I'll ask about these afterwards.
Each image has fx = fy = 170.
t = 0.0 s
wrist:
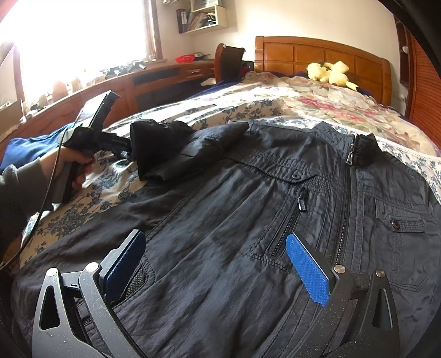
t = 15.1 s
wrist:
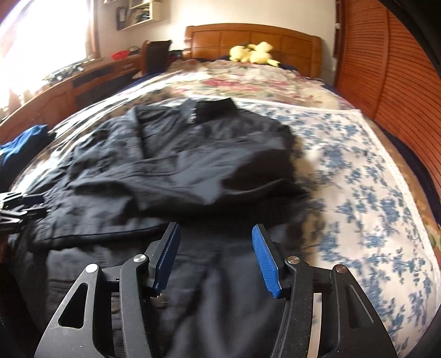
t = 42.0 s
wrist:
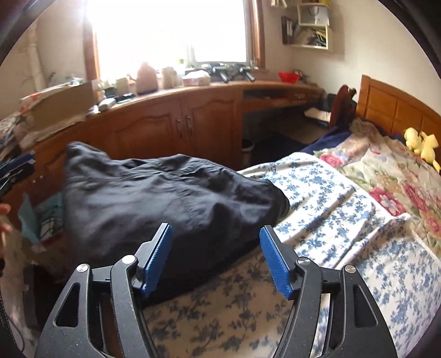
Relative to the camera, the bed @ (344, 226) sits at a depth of 13.2 inches.
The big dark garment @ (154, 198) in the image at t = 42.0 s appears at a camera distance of 8.9 inches.
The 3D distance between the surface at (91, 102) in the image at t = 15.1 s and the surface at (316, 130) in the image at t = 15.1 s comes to 61.9 inches.
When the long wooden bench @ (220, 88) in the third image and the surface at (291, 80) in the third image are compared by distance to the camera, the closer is the long wooden bench @ (220, 88) in the third image.
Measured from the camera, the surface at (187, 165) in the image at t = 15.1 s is 10.1 inches away.
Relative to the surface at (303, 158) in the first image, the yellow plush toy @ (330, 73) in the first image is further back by 27.1 inches.
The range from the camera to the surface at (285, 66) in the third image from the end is 48.7 inches.
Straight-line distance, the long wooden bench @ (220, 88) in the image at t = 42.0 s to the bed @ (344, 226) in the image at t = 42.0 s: 32.1 inches.
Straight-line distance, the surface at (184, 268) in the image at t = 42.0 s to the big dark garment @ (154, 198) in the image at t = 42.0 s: 4.1 inches.
